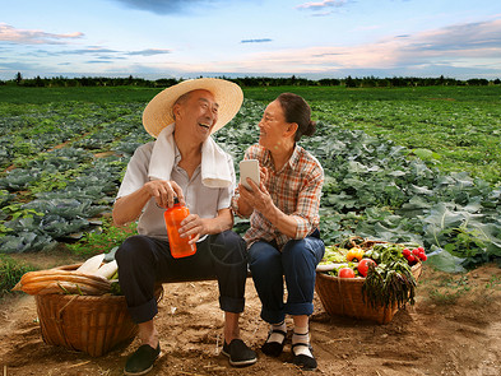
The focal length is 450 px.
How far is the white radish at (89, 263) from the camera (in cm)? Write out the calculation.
Opposite edges: (82, 273), (104, 253)
Physical size ≈ 17.9 cm
Size in the image = √((104 − 82)² + (273 − 253)²) = 30 px
Depth = focal length × physical size ÷ size in the image = 450 × 17.9 ÷ 30 = 268.5 cm
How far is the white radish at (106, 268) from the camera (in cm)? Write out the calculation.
Opposite edges: (98, 276), (115, 260)
Physical size ≈ 14.4 cm
Size in the image = √((115 − 98)² + (276 − 260)²) = 23 px
Depth = focal length × physical size ÷ size in the image = 450 × 14.4 ÷ 23 = 281.7 cm
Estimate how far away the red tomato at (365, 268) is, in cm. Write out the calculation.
Opposite edges: (370, 259), (360, 275)
Physical size ≈ 11.8 cm
Size in the image = √((370 − 360)² + (275 − 259)²) = 19 px
Depth = focal length × physical size ÷ size in the image = 450 × 11.8 ÷ 19 = 279.5 cm
